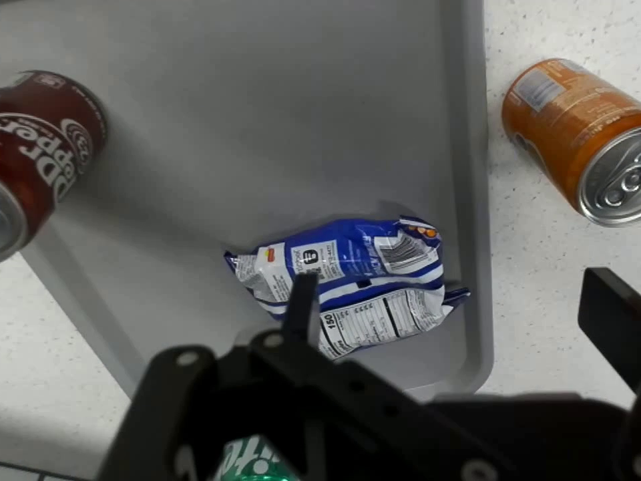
(1) If I drew a straight line from the blue snack packet @ (x=368, y=267) to the point at (x=117, y=124), how long would it be (centimetres)? Reply in plain English.
Solution: approx 17.1 cm
(2) Report the depth value at the point at (x=634, y=101). [centimetres] Reply in plain English.
Solution: Maybe 21.9 cm.
(3) How much distance lies between the point at (x=137, y=174) and the point at (x=634, y=101), point to point (centimetres)? Reply in plain English.
Solution: roughly 27.5 cm
